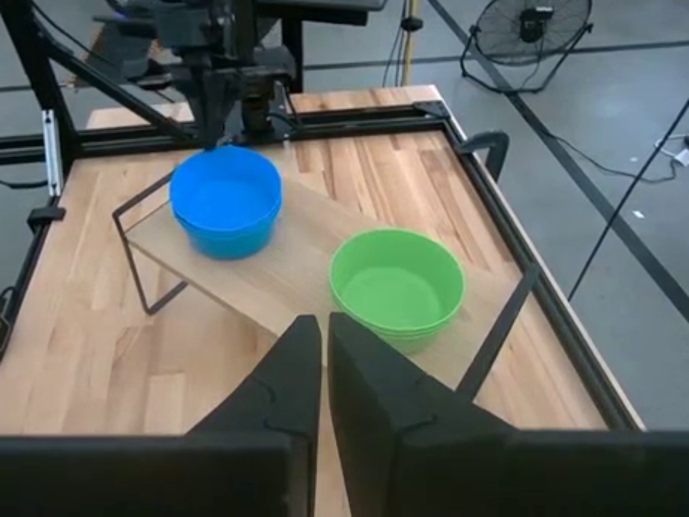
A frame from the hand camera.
1. Give the lateral move that would center the gripper on the green bowl at column 396, row 278. Report lengths in centimeters.
10.5 cm right
2. Estimate how much forward motion is left before the fingertips come level with the green bowl at column 396, row 278. Report lengths in centimeters.
34.3 cm
